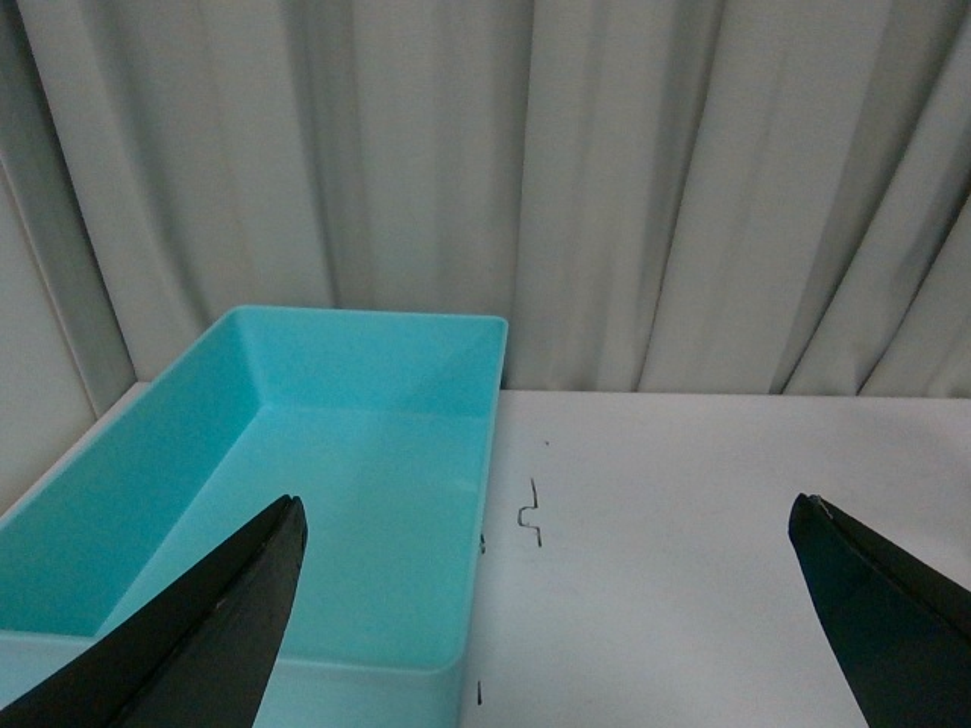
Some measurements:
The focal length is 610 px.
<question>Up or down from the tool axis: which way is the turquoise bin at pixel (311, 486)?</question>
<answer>In the tool frame, pointing straight at the turquoise bin at pixel (311, 486) requires the gripper to move down.</answer>
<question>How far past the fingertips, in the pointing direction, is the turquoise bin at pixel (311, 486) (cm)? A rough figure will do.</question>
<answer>The turquoise bin at pixel (311, 486) is 29 cm ahead.</answer>
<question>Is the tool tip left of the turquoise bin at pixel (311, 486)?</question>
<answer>no</answer>
